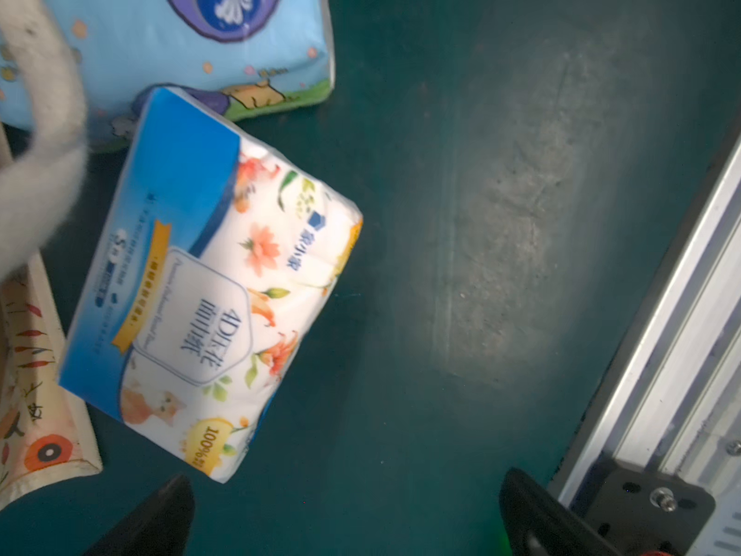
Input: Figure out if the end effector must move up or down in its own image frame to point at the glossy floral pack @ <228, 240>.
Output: up
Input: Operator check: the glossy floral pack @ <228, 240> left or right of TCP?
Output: left
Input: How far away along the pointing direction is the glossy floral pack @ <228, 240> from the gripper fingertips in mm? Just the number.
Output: 41
